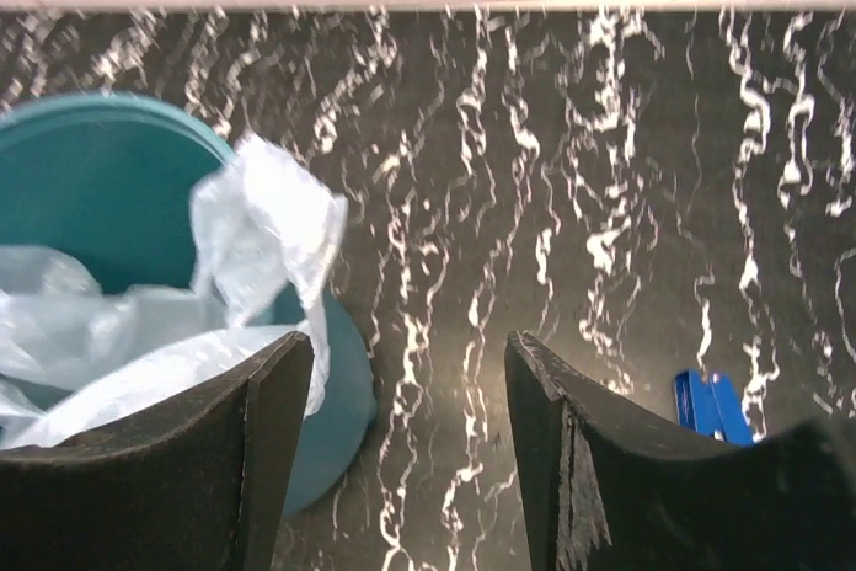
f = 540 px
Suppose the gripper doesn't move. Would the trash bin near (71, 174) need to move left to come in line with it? no
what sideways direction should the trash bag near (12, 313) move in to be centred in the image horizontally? right
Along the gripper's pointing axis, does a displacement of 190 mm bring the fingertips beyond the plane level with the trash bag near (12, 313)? yes
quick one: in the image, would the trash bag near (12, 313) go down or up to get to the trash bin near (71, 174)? up
